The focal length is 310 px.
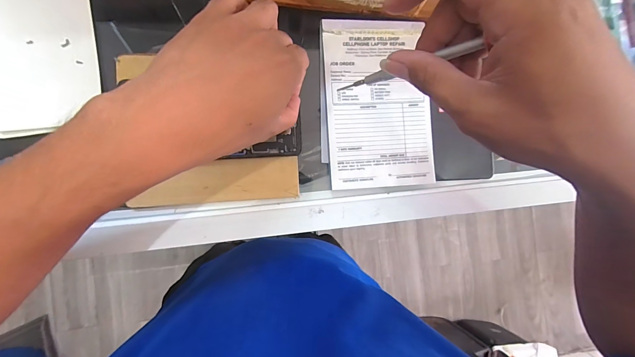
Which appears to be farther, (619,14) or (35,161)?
(619,14)

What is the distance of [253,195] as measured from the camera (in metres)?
0.301

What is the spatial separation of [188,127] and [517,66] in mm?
173

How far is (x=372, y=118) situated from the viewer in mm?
306

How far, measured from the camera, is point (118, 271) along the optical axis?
1.250m

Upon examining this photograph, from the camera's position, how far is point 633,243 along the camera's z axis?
18.1 cm

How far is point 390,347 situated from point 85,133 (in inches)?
8.81

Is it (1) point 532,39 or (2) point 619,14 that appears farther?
(2) point 619,14

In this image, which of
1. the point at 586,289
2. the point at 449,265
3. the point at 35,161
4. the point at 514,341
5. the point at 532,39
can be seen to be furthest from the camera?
the point at 449,265

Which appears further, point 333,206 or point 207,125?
point 333,206

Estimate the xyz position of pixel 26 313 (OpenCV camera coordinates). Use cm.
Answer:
(-111.4, 51.6, 118.6)

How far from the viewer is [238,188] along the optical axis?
0.296 meters

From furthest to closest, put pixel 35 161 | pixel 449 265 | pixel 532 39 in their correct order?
pixel 449 265 > pixel 35 161 > pixel 532 39

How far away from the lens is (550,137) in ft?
0.491

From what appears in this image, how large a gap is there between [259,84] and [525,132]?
0.151m

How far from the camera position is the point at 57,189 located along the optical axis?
159 mm

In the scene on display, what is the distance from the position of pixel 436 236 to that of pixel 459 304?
35.2 cm

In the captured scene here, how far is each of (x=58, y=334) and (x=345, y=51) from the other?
1496 mm

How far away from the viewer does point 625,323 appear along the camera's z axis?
0.773 ft

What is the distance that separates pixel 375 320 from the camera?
0.241 m

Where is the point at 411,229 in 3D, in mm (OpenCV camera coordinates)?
(435, 237, 1431)

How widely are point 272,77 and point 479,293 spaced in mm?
1630

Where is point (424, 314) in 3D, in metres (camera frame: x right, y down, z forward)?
(0.494, 0.631, 1.434)
